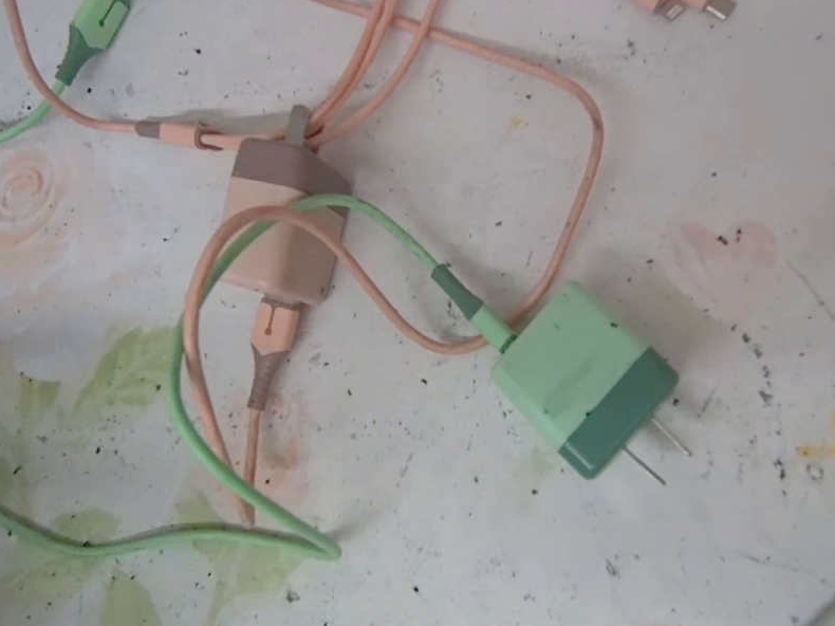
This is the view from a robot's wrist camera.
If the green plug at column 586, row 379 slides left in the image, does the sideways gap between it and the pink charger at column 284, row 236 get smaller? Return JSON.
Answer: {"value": "yes"}
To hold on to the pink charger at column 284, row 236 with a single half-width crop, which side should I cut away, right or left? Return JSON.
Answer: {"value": "right"}
